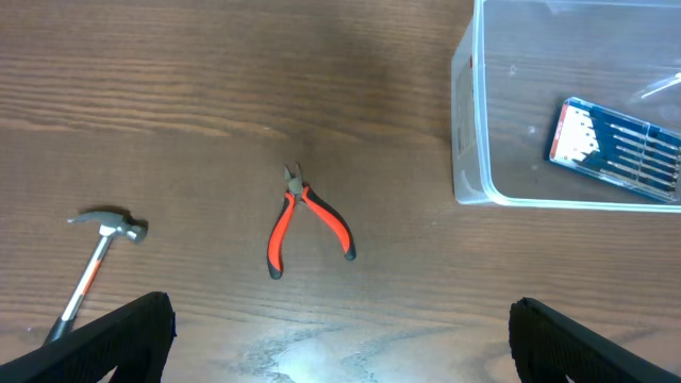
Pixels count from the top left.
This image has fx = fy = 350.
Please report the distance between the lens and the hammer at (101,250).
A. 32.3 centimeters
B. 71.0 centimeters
A. 32.3 centimeters
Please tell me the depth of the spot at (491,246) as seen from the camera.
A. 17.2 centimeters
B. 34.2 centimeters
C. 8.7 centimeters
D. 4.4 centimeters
B. 34.2 centimeters
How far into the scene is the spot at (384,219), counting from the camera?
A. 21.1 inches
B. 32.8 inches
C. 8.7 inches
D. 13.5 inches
D. 13.5 inches
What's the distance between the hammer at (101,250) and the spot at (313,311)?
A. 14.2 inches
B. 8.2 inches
B. 8.2 inches
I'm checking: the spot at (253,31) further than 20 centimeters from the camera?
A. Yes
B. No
A. Yes
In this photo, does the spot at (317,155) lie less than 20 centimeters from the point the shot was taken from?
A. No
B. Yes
A. No
